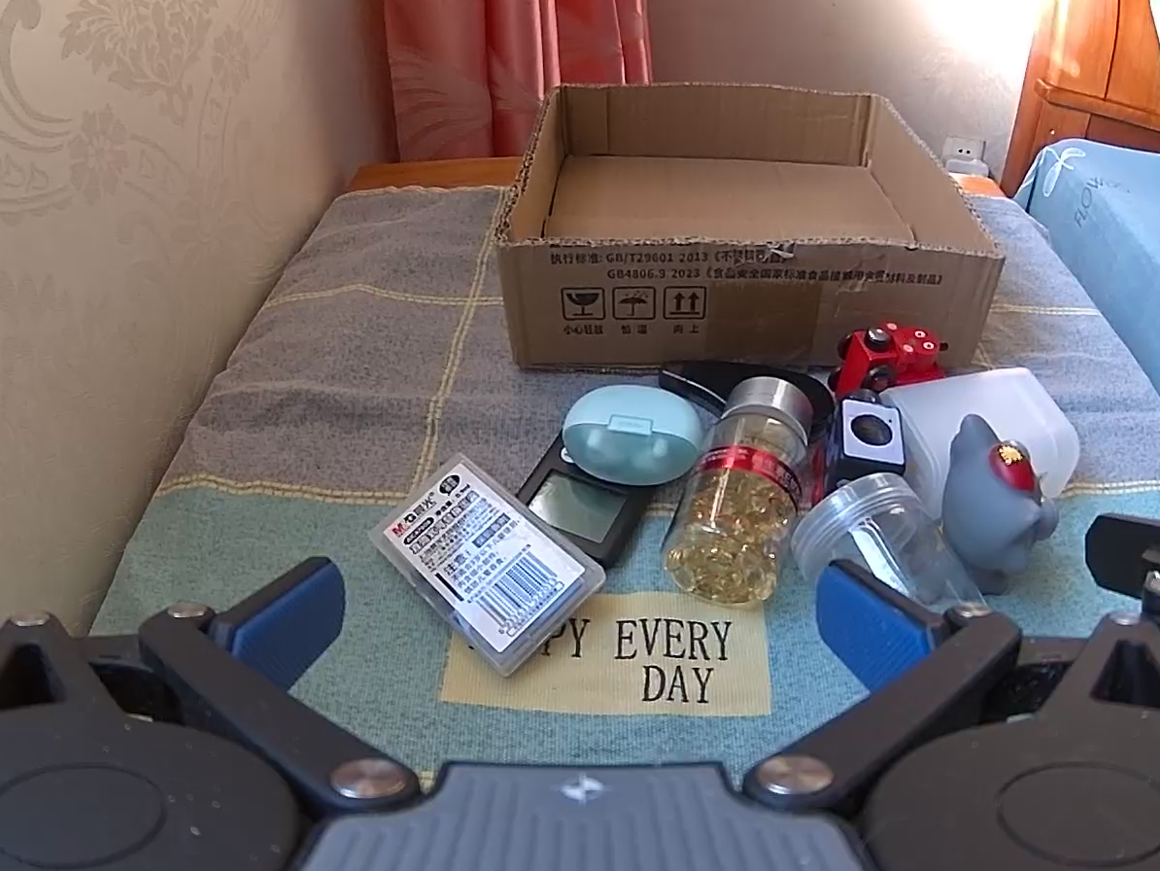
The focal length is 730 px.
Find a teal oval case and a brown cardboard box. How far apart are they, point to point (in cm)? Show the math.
Teal oval case: at (630, 435), depth ≈ 29.6 cm
Brown cardboard box: at (781, 221), depth ≈ 45.9 cm
Difference across the image ≈ 17.3 cm
Depth difference = 45.9 - 29.6 = 16.3 cm
Straight-line distance = sqrt(difference across the image^2 + depth difference^2) = sqrt(17.3^2 + 16.3^2) = 23.8 cm
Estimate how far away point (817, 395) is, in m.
0.338
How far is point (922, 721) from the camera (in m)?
0.067
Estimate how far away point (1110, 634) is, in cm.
7.5
